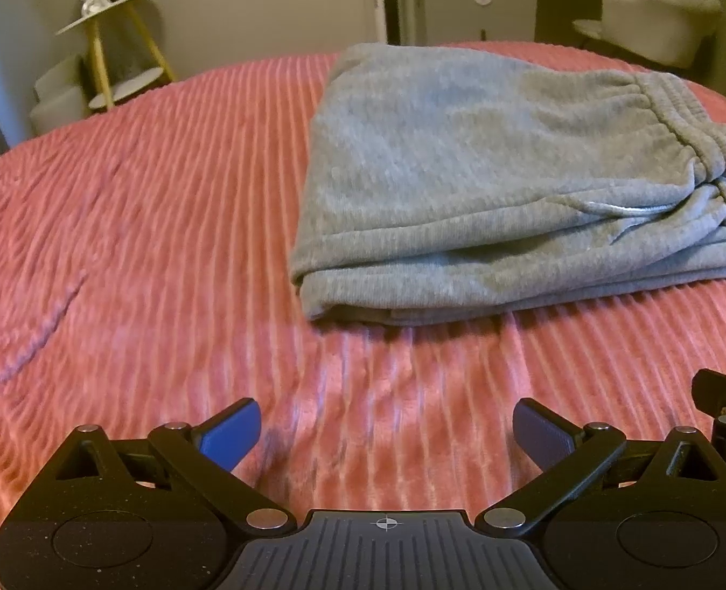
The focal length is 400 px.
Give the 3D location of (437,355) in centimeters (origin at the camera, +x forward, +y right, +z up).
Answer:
(21.3, 4.0, -3.3)

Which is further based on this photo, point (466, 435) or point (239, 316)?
point (239, 316)

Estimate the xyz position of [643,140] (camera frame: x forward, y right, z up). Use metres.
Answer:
(0.225, 0.204, 0.116)

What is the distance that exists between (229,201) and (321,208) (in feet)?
0.412

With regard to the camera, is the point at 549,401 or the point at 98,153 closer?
the point at 549,401

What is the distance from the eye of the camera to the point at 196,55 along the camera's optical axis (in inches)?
65.89

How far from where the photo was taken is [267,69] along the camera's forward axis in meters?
0.484

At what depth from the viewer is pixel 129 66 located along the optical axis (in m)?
1.650

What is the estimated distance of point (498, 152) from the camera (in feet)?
0.842

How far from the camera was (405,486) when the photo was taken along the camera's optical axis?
166 millimetres

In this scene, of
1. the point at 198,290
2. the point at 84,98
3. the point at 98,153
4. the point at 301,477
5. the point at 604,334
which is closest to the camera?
the point at 301,477

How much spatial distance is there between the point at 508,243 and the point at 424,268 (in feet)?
0.168

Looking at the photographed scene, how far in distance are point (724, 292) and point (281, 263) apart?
0.320 m

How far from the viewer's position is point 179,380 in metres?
0.209

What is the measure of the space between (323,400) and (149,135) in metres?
0.428

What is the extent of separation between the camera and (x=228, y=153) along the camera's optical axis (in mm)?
371

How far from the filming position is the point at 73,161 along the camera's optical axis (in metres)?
0.415

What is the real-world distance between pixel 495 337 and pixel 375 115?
17.5 cm

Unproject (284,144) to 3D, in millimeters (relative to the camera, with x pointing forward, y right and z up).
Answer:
(356, -75, 143)

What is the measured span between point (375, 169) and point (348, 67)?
14.8cm

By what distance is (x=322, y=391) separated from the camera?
20.1 cm

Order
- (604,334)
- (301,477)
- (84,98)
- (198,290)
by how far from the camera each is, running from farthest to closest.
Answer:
(84,98) → (198,290) → (604,334) → (301,477)

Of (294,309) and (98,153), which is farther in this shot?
(98,153)
